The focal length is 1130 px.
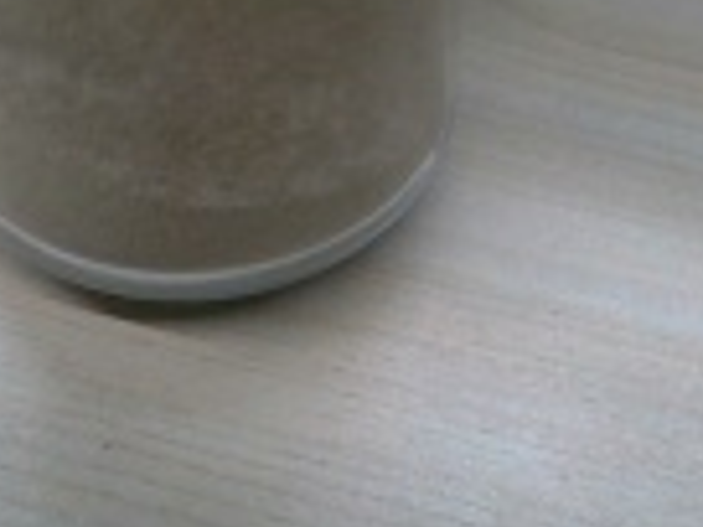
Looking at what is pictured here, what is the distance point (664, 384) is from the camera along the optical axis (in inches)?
7.14

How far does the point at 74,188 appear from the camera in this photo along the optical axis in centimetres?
16.5

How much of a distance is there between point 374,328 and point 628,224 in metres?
0.050

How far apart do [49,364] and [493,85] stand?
0.099 meters

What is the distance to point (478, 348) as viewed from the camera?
183 millimetres

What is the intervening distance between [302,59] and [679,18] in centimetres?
10.9

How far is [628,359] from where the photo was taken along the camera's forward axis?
183 mm

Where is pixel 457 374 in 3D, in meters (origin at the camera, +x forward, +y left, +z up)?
(0.180, -0.016, -0.017)

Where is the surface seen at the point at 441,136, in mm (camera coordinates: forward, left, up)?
(192, -15, 22)

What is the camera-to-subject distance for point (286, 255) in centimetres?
17.6

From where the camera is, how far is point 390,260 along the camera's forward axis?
19.2 centimetres

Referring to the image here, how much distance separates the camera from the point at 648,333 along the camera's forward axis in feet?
0.613

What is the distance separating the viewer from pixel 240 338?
18.2 cm

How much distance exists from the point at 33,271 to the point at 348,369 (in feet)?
0.183

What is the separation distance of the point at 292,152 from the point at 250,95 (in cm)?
1.3

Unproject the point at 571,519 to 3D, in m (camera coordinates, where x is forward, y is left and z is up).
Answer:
(0.168, -0.031, -0.037)

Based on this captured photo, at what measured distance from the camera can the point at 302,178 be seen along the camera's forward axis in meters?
0.166
